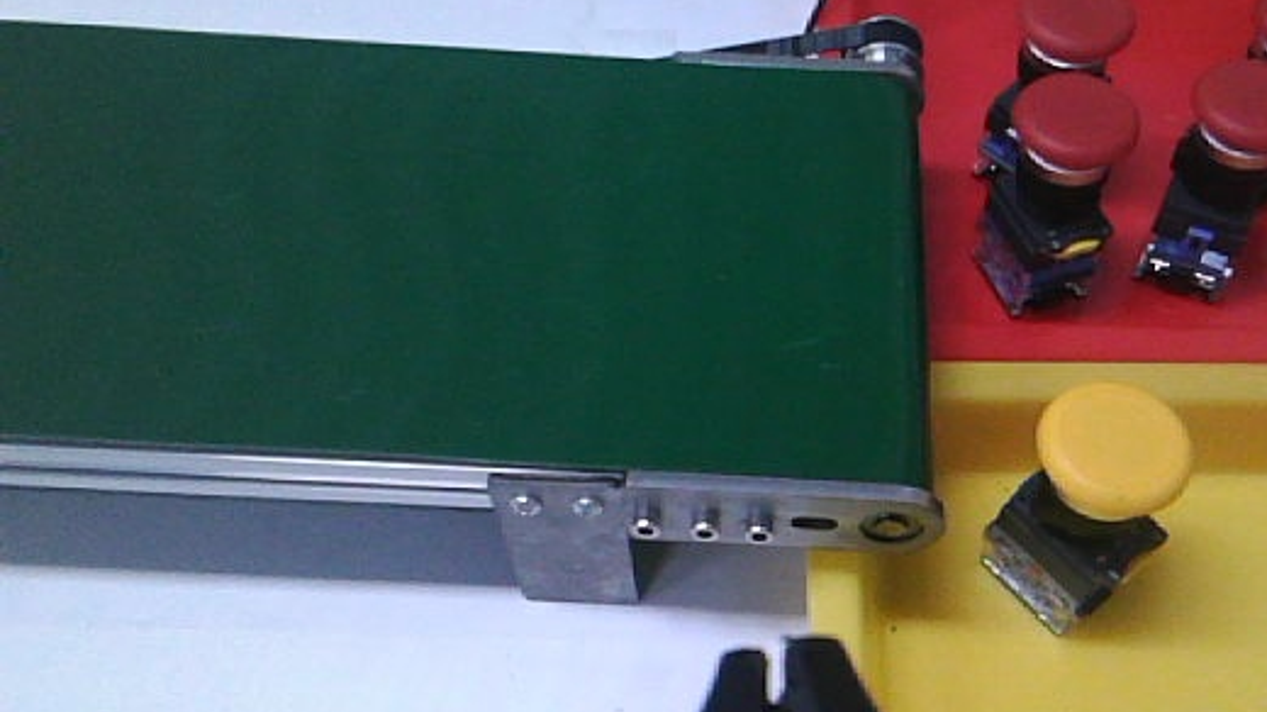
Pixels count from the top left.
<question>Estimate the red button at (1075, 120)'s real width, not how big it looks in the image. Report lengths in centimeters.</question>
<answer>3.6 centimetres</answer>
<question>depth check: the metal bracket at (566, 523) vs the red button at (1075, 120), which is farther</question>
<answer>The red button</answer>
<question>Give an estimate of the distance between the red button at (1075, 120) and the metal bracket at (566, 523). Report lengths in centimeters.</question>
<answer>19.0 centimetres</answer>
